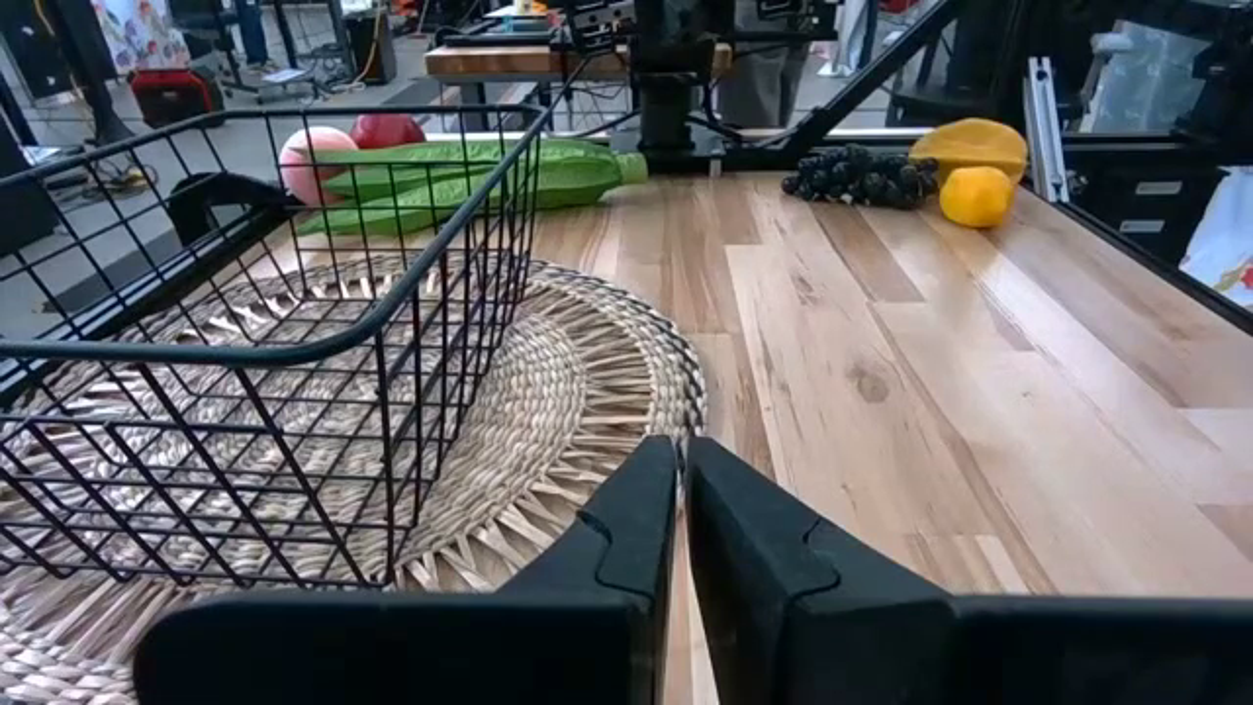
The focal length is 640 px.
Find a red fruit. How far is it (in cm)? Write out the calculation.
Location: (388, 128)
Opposite edges: (353, 131), (421, 131)
Size in the image = 421 - 353 = 68 px
Actual size ≈ 6.7 cm
Depth = focal length * actual size / size in the image = 640 * 6.7 / 68 = 63.1 cm
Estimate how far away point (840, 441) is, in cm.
32.8
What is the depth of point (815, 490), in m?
0.300
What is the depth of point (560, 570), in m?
0.062
